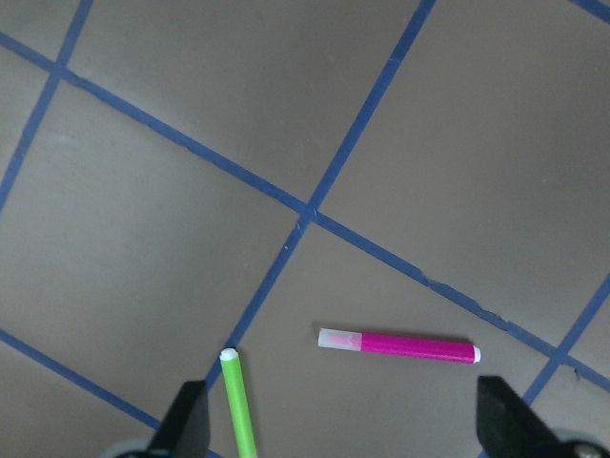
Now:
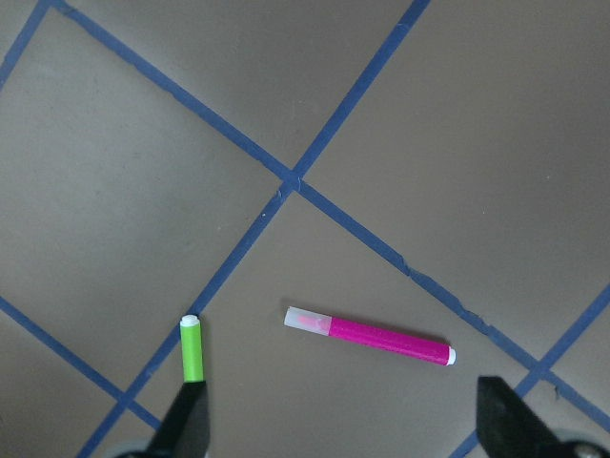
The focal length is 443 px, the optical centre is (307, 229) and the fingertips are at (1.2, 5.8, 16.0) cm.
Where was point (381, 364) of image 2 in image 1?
[412, 370]
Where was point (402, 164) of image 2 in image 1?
[409, 185]
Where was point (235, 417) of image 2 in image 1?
[282, 438]
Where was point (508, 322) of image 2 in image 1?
[524, 316]
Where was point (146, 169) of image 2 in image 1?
[170, 219]
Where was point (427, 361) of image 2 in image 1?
[455, 362]
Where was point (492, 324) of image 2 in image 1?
[510, 320]
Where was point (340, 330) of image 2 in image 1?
[371, 344]
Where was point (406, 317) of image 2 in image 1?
[430, 324]
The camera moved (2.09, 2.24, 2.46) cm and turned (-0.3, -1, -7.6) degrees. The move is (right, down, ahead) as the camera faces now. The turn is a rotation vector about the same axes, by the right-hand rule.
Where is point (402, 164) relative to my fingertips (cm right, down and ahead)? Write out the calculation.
In image 1: (409, 185)
Lens distortion: small
Without the rotation = (409, 185) rotated by (0.3, 1, 7.6) degrees = (422, 197)
Parallax in y = 197 − 164 = 33 px
Pixels from centre = 197 − 229 = -32 px
Depth = (focal length × move down − pixels from centre × move ahead) ÷ parallax = (443 × 2.24 − (-32) × 2.46) ÷ 33 = (992.32 − (-78.72)) ÷ 33 = 1071.04 ÷ 33 = 32.5 cm
Right of the camera = (x − centre x) × depth ÷ focal length = (402 − 307) × 32.5 ÷ 443 = 7.0 cm
Down from the camera = (y − centre y) × depth ÷ focal length = (164 − 229) × 32.5 ÷ 443 = -4.8 cm
From the fingertips = (right, down, depth) − fingertips = (7.0, -4.8, 32.5) − (1.2, 5.8, 16.0) = (5.8, -10.6, 16.5) cm
Between the fingers? no
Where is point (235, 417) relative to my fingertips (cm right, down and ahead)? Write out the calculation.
In image 1: (282, 438)
Lens distortion: small
Without the rotation = (282, 438) rotated by (0.3, 1, 7.6) degrees = (263, 430)
Parallax in x = 263 − 235 = 28 px
Pixels from centre = 263 − 307 = -44 px
Depth = (focal length × move right − pixels from centre × move ahead) ÷ parallax = (443 × 2.09 − (-44) × 2.46) ÷ 28 = (925.87 − (-108.24)) ÷ 28 = 1034.11 ÷ 28 = 36.9 cm
Right of the camera = (x − centre x) × depth ÷ focal length = (235 − 307) × 36.9 ÷ 443 = -6.0 cm
Down from the camera = (y − centre y) × depth ÷ focal length = (417 − 229) × 36.9 ÷ 443 = 15.7 cm
From the fingertips = (right, down, depth) − fingertips = (-6.0, 15.7, 36.9) − (1.2, 5.8, 16.0) = (-7.2, 9.9, 20.9) cm
Between the fingers? no
